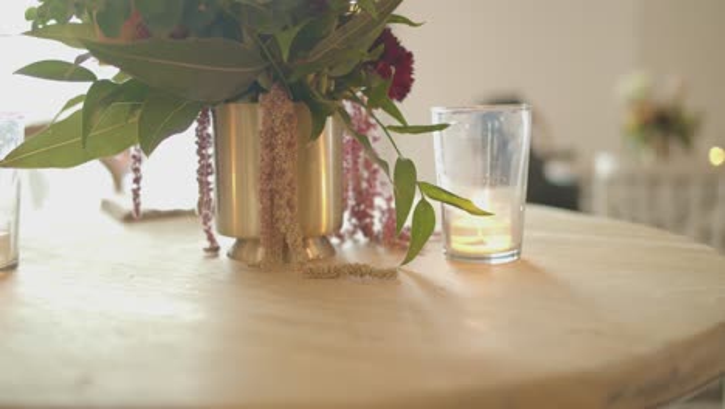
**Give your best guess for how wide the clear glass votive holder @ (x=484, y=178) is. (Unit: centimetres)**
Around 7.1 cm

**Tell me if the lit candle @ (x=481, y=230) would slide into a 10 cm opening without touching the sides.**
Yep

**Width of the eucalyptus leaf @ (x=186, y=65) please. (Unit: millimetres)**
Around 43 mm

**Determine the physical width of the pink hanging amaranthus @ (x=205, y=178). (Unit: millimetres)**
Around 13 mm

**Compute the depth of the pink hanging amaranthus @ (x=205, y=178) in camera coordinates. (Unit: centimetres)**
Around 86.3 cm

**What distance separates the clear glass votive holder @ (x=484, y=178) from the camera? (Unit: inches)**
Around 33.8 in

